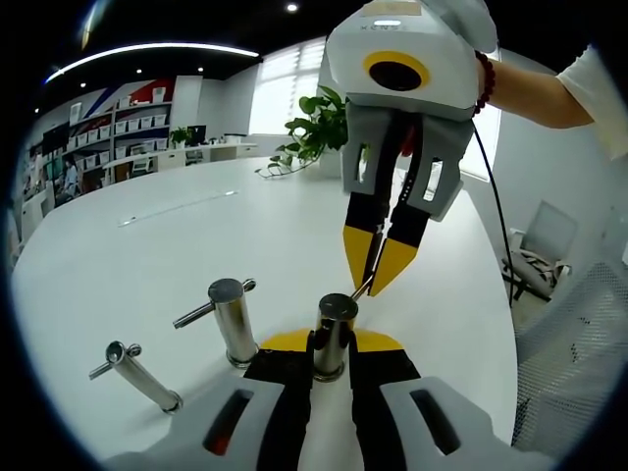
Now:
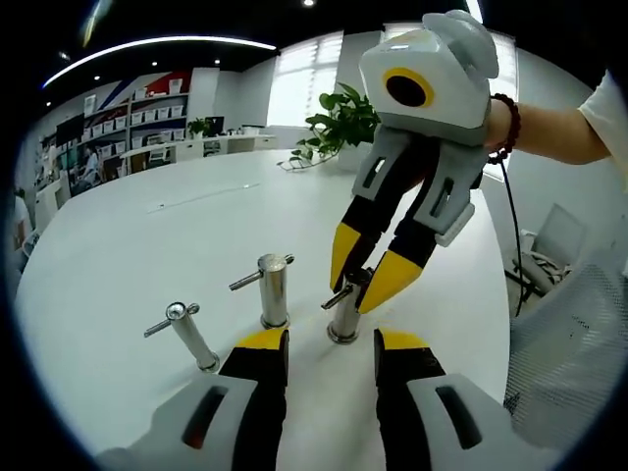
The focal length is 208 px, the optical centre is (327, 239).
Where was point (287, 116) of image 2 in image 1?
[269, 124]
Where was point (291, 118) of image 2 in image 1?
[273, 126]
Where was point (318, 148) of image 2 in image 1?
[297, 154]
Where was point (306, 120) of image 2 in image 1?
[286, 125]
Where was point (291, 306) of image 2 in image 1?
[260, 336]
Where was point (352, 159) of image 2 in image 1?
[334, 163]
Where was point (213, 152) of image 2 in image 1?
[196, 162]
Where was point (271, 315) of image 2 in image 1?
[236, 349]
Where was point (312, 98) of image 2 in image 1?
[293, 105]
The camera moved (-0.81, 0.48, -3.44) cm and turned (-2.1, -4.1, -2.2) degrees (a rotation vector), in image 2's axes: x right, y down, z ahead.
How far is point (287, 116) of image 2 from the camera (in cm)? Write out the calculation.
In image 1: (269, 124)
Lens distortion: too large to triangulate
Depth by eye ≈ 325.2 cm
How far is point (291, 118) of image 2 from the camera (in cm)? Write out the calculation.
In image 1: (273, 126)
Lens distortion: too large to triangulate
Depth by eye ≈ 320.2 cm
